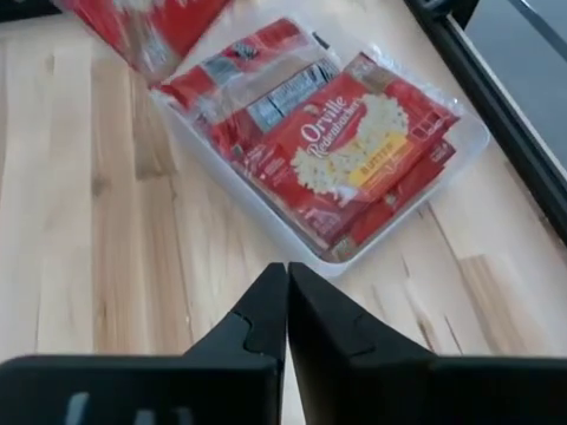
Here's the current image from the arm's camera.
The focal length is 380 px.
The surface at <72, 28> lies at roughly 18.5 in from the camera.
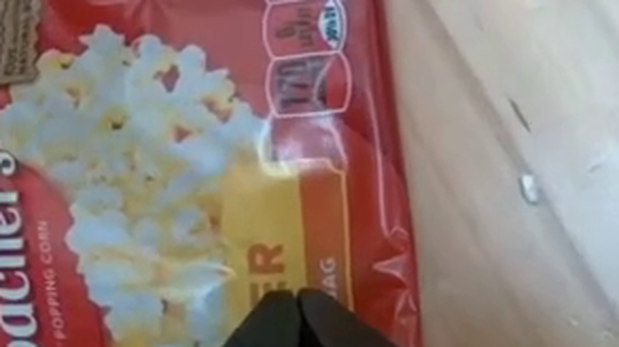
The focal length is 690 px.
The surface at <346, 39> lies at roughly 4.2 in from the camera.
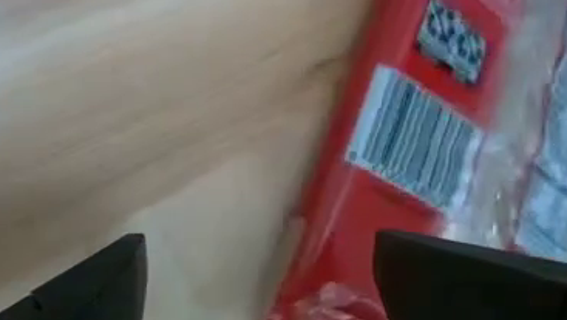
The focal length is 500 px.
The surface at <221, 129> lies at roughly 5.5 in from the camera.
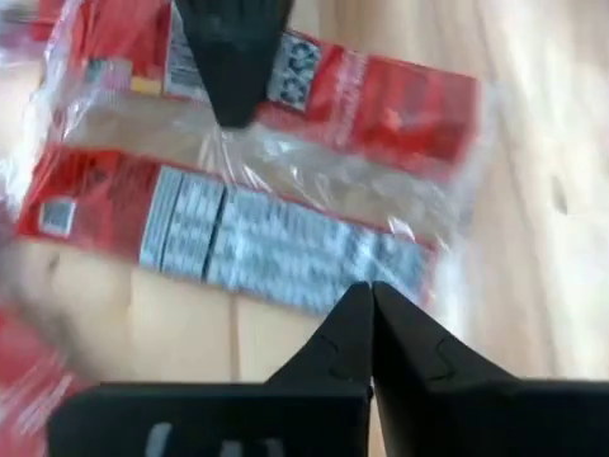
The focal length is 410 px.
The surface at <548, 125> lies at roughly 6.8 in from the camera.
